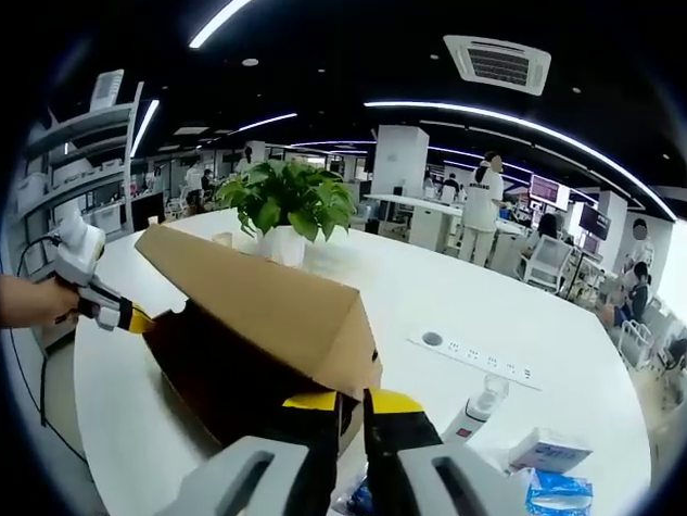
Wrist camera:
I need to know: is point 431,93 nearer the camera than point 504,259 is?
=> Nope.
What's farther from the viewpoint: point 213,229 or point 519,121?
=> That would be point 519,121.
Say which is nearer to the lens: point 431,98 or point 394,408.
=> Looks like point 394,408.
